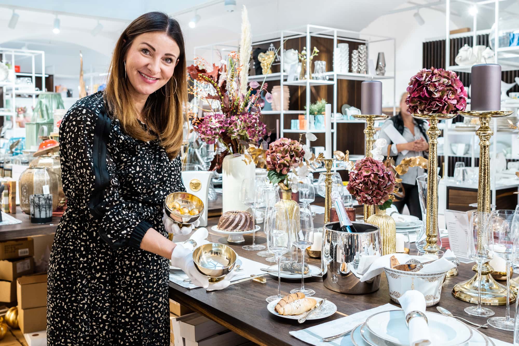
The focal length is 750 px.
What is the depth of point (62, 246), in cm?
209.9
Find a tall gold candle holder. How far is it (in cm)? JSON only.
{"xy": [483, 204], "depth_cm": 210.6}
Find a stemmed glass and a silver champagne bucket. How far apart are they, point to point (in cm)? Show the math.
Stemmed glass: at (478, 254), depth ≈ 195.7 cm
Silver champagne bucket: at (349, 257), depth ≈ 205.8 cm
Offset across the image ≈ 32.4 cm
Depth offset = 205.8 - 195.7 = 10.1 cm
Straight-line distance = sqrt(offset across the image^2 + depth offset^2) = sqrt(32.4^2 + 10.1^2) = 33.9 cm
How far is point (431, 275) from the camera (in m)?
1.937
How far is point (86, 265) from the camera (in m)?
2.086
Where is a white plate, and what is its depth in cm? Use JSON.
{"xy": [315, 314], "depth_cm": 188.5}
